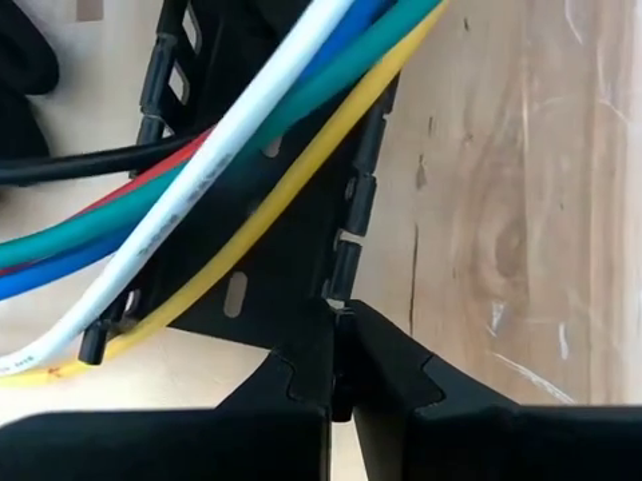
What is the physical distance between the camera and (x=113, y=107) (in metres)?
0.140

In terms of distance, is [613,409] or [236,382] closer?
[613,409]

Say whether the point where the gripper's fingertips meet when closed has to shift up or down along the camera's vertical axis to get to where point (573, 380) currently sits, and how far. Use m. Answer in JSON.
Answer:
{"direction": "down", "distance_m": 0.021}

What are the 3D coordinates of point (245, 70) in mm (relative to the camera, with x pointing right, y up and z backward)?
(-22, 50, -127)

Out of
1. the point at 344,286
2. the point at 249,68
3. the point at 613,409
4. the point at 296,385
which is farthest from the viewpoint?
the point at 249,68

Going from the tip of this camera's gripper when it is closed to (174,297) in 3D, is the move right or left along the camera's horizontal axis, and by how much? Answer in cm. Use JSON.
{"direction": "left", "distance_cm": 4.5}

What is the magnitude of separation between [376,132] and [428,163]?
0.039 meters

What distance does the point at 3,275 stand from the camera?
3.67 inches

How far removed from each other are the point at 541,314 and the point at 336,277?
69 millimetres

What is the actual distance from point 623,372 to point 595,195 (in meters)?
0.052

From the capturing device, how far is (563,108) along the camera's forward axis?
133mm

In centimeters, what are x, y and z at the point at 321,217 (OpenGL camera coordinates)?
(0.0, 0.7, -12.2)

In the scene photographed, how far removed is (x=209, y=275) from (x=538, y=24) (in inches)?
4.88

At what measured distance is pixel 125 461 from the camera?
3.4 centimetres

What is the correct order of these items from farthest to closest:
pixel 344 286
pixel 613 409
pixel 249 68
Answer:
pixel 249 68
pixel 344 286
pixel 613 409

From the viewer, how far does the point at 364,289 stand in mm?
133

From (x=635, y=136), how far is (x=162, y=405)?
0.166 metres

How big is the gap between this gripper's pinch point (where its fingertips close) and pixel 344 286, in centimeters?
1.3

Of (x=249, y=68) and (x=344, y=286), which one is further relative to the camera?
(x=249, y=68)

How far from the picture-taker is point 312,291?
0.123 m

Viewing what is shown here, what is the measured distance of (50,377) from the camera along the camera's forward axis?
13.6cm

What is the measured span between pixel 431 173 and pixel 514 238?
31 millimetres

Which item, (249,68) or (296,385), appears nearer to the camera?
(296,385)

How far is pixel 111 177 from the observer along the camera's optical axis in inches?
5.46

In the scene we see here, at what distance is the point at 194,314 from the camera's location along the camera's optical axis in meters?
0.127

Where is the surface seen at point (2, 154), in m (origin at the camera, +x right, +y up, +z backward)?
(-0.097, 0.026, -0.126)

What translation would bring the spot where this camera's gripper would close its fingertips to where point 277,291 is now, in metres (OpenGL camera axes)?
(-0.017, 0.005, -0.015)
